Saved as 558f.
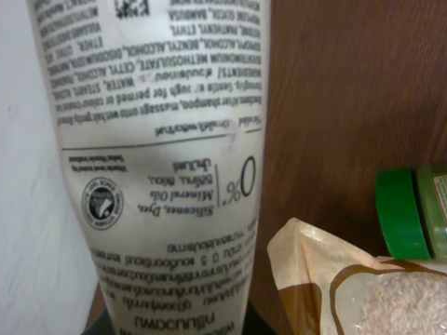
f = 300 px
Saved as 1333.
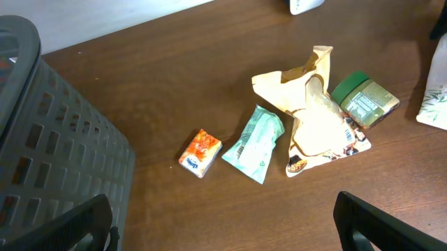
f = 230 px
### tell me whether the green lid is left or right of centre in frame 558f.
right

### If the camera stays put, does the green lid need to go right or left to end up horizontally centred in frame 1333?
left

